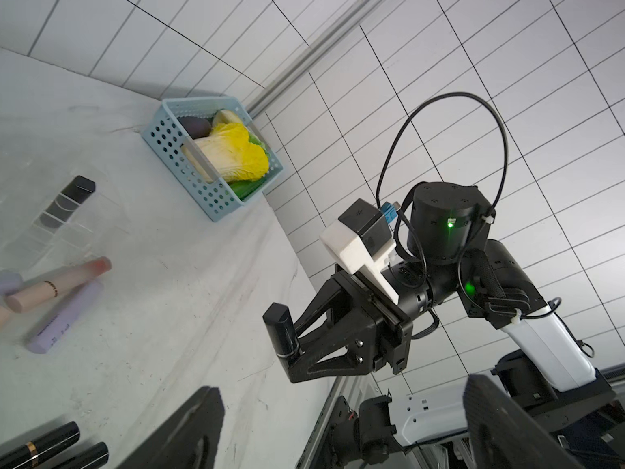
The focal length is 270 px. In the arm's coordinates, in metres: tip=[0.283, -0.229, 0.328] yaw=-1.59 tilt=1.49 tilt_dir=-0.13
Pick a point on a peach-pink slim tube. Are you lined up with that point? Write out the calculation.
Peach-pink slim tube: pixel (52, 288)
Going straight down, the gripper lands: below the image
Gap right in the image ~ -0.085 m
Gap up in the image ~ 0.158 m
Image right, in the arm's axes = (cos(yaw), sin(yaw)) = (cos(-1.59), sin(-1.59)) = (-0.019, -1.000)
Image up, in the arm's axes = (-sin(yaw), cos(yaw)) = (1.000, -0.019)
Move = gap right * image right + gap up * image up = -0.085 * (-0.019, -1.000) + 0.158 * (1.000, -0.019) = (0.160, 0.082) m
Target = tip + move = (0.283, -0.229) + (0.160, 0.082) = (0.443, -0.147) m
Length of the move = sqrt(0.160**2 + 0.082**2) = 0.180 m
Lined up (within 0.02 m)? 0.180 >= 0.02, so no
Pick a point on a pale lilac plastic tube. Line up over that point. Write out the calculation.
Pale lilac plastic tube: pixel (82, 298)
Going straight down, the gripper lands: below the image
Gap right in the image ~ -0.059 m
Gap up in the image ~ 0.169 m
Image right, in the arm's axes = (cos(yaw), sin(yaw)) = (cos(-1.59), sin(-1.59)) = (-0.019, -1.000)
Image up, in the arm's axes = (-sin(yaw), cos(yaw)) = (1.000, -0.019)
Move = gap right * image right + gap up * image up = -0.059 * (-0.019, -1.000) + 0.169 * (1.000, -0.019) = (0.170, 0.056) m
Target = tip + move = (0.283, -0.229) + (0.170, 0.056) = (0.453, -0.173) m
Length of the move = sqrt(0.170**2 + 0.056**2) = 0.179 m
Lined up before the move (within 0.02 m)? 0.179 >= 0.02, so no
